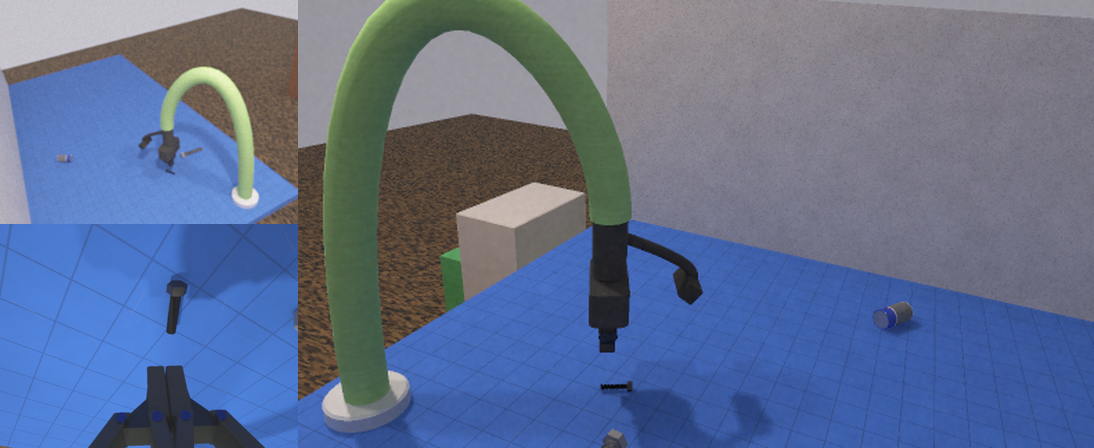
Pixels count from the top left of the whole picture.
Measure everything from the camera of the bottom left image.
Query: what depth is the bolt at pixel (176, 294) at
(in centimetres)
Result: 13.4 cm
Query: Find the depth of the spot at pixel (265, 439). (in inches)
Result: 11.8 in
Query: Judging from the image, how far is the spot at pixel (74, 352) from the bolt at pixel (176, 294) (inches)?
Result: 4.3 in
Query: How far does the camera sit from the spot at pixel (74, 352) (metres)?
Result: 0.183 m
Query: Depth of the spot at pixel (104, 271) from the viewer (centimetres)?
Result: 13.7 cm
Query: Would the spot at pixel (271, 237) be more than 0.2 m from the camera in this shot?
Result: no
